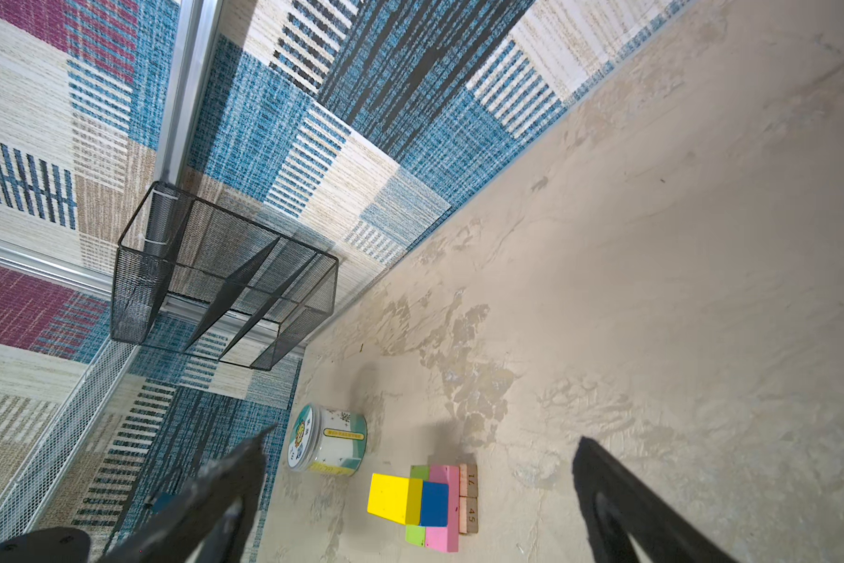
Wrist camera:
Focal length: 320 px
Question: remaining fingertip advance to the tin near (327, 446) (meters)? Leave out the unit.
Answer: 0.229

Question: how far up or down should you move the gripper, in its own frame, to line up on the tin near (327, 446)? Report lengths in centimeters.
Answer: 29.9 down

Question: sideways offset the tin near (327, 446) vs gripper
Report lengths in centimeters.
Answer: 12.2 left

